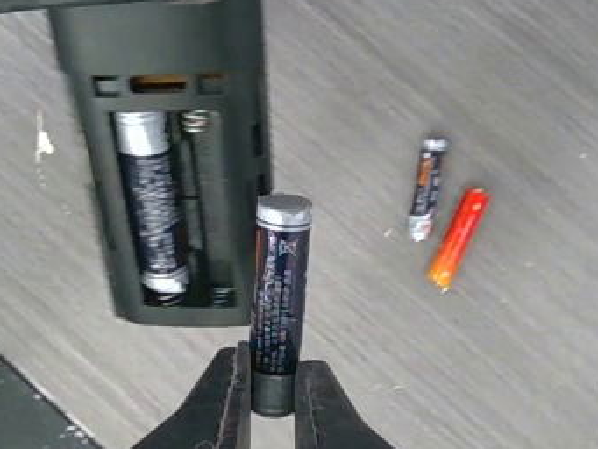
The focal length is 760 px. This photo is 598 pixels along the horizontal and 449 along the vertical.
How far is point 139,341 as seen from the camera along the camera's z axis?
0.359 metres

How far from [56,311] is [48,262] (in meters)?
0.024

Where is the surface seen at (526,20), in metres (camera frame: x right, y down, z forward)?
(0.092, -0.082, 0.313)

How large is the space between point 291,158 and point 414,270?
0.073 meters

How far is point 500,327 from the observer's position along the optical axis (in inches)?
12.84

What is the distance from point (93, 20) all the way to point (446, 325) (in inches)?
9.14

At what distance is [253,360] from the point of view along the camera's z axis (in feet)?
0.464

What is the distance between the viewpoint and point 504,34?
31.5cm

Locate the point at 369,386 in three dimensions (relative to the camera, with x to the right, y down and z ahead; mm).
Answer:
(32, 74, 340)

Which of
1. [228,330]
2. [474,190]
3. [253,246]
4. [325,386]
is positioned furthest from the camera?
[228,330]

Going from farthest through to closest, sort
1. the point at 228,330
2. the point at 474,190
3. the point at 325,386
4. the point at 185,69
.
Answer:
the point at 228,330
the point at 474,190
the point at 185,69
the point at 325,386

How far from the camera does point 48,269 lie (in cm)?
36.4

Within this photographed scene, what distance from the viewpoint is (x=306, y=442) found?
9.8cm

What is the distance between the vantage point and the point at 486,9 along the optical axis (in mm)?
316

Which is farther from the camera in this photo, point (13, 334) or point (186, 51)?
point (13, 334)

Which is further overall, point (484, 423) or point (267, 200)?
point (484, 423)

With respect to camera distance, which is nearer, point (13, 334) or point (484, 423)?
point (484, 423)

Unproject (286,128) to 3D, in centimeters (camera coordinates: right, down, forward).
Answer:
(-0.6, -4.1, 33.6)

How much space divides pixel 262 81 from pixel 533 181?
0.200m

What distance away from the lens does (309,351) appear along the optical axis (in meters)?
0.344

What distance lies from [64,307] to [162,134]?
240mm

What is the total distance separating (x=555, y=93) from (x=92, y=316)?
23.1 centimetres

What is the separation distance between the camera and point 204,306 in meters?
0.167
